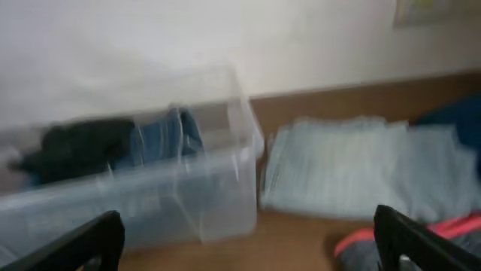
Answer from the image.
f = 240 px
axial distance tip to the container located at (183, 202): 0.13 m
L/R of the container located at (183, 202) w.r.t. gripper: Left
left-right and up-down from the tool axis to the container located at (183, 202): Left 0.06 m; down 0.10 m
